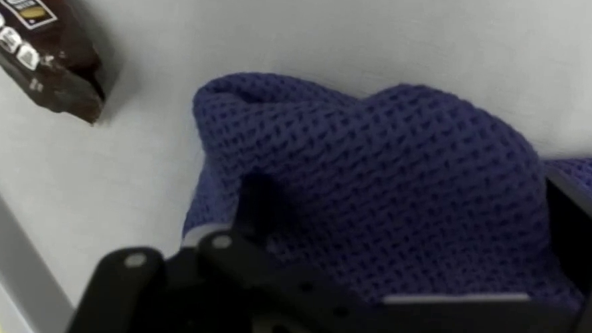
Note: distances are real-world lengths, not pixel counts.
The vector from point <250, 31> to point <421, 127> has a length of 8.9 centimetres.
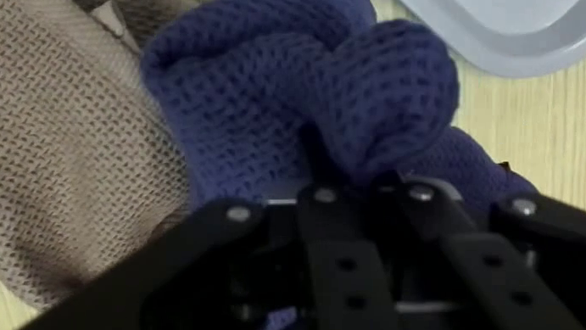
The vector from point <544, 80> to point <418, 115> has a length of 25.7 centimetres.
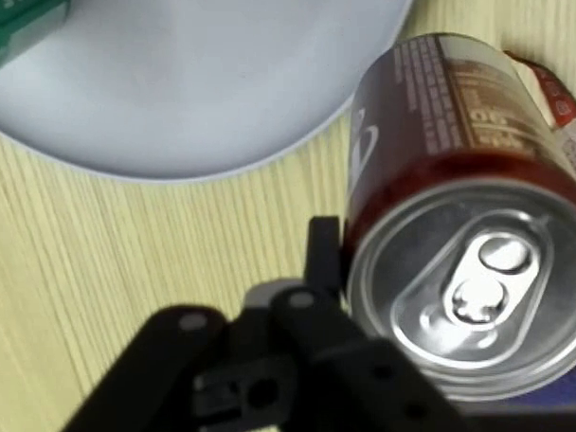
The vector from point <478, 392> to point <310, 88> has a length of 18.6 centimetres.
